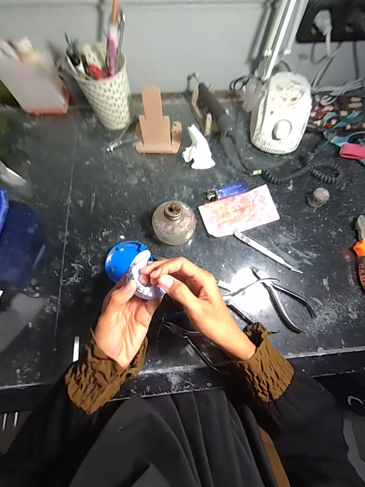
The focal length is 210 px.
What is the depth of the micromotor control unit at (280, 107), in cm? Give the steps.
Opposite edges: (280, 71), (280, 154)
Actual size parallel to the image plane ~ 17.3 cm
Size in pixels = 154 - 71 = 83 px
Depth = focal length * actual size / size in pixels = 210 * 17.3 / 83 = 43.8 cm
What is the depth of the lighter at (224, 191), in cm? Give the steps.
Opposite edges: (206, 196), (248, 187)
Actual size parallel to the image plane ~ 8.5 cm
Size in pixels = sqrt((248 - 206)**2 + (196 - 187)**2) = 43 px
Depth = focal length * actual size / size in pixels = 210 * 8.5 / 43 = 41.5 cm
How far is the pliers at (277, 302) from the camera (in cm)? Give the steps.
Opposite edges: (251, 266), (303, 331)
Actual size parallel to the image plane ~ 14.2 cm
Size in pixels = sqrt((303 - 251)**2 + (331 - 266)**2) = 83 px
Depth = focal length * actual size / size in pixels = 210 * 14.2 / 83 = 35.9 cm
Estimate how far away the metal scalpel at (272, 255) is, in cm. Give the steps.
Opposite edges: (234, 232), (301, 273)
Actual size parallel to the image plane ~ 14.6 cm
Size in pixels = sqrt((301 - 234)**2 + (273 - 232)**2) = 79 px
Depth = focal length * actual size / size in pixels = 210 * 14.6 / 79 = 38.8 cm
